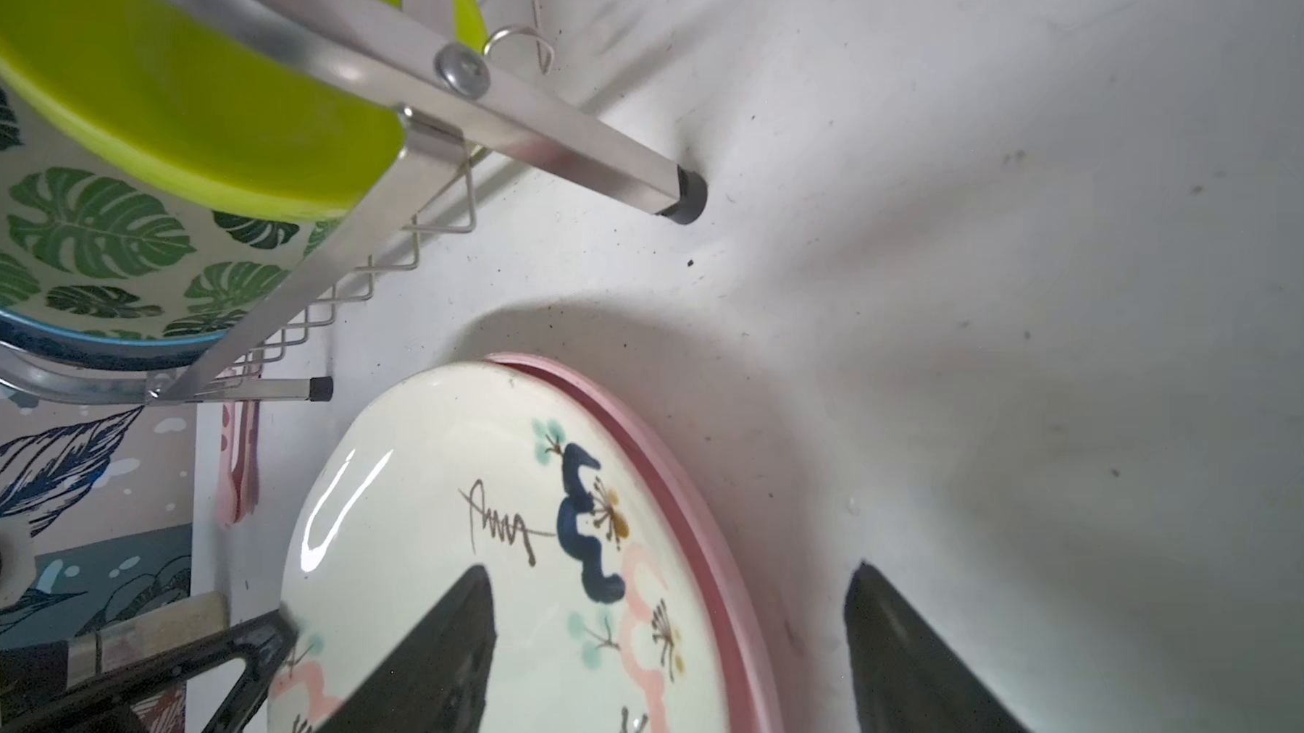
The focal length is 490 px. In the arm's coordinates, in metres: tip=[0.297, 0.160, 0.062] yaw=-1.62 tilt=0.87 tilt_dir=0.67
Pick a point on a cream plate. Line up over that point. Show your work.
Cream plate: pixel (474, 470)
Going straight down, the gripper lands at: (780, 529)
Error right in the picture ≈ -0.109 m
Error up in the picture ≈ 0.008 m
Picture right, in the arm's axes = (cos(yaw), sin(yaw)) = (cos(-1.62), sin(-1.62)) = (-0.049, -0.999)
Picture up, in the arm's axes = (-sin(yaw), cos(yaw)) = (0.999, -0.049)
Move = error right × picture right + error up × picture up = -0.109 × (-0.049, -0.999) + 0.008 × (0.999, -0.049) = (0.013, 0.108) m
Goal = tip + move = (0.297, 0.160) + (0.013, 0.108) = (0.310, 0.268) m
Distance to move = √(0.013² + 0.108²) = 0.109 m
Lined up before moving (within 0.02 m)? 0.109 ≥ 0.02, so no
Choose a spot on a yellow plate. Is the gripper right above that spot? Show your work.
Yellow plate: pixel (233, 132)
Going straight down, the gripper lands at: (780, 529)
Error right in the picture ≈ -0.082 m
Error up in the picture ≈ 0.091 m
Picture right, in the arm's axes = (cos(yaw), sin(yaw)) = (cos(-1.62), sin(-1.62)) = (-0.049, -0.999)
Picture up, in the arm's axes = (-sin(yaw), cos(yaw)) = (0.999, -0.049)
Move = error right × picture right + error up × picture up = -0.082 × (-0.049, -0.999) + 0.091 × (0.999, -0.049) = (0.095, 0.077) m
Goal = tip + move = (0.297, 0.160) + (0.095, 0.077) = (0.392, 0.237) m
Distance to move = √(0.095² + 0.077²) = 0.122 m
Lined up (within 0.02 m)? 0.122 ≥ 0.02, so no
